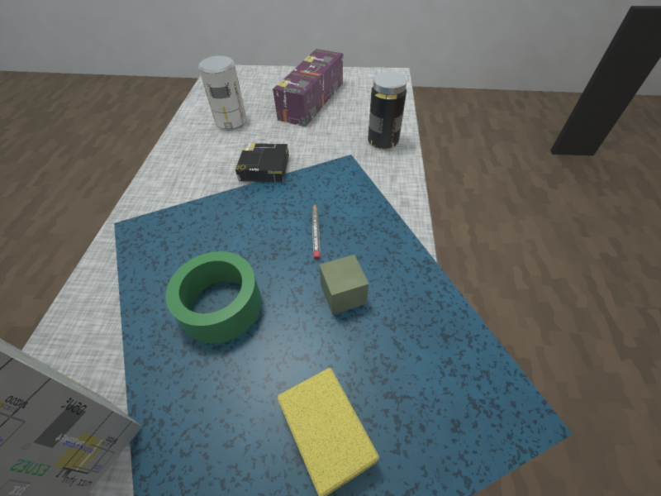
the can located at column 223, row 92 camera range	65.9 cm.
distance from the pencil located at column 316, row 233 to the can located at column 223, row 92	35.0 cm.
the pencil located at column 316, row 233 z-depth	52.9 cm.
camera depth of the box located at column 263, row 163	61.0 cm.
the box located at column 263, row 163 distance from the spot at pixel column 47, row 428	45.6 cm.
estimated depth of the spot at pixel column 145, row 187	61.7 cm.
